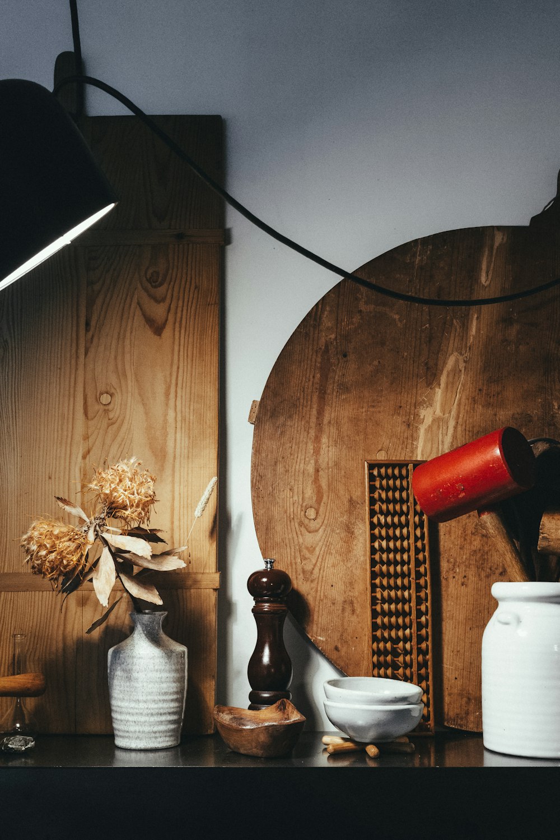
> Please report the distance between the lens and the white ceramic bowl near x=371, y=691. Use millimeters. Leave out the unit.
1371
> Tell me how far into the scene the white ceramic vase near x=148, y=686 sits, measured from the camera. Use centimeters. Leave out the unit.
134.4
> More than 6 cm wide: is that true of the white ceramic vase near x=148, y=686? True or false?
True
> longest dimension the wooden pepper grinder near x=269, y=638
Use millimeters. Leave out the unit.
197
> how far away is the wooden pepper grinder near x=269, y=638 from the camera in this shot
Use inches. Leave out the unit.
55.5
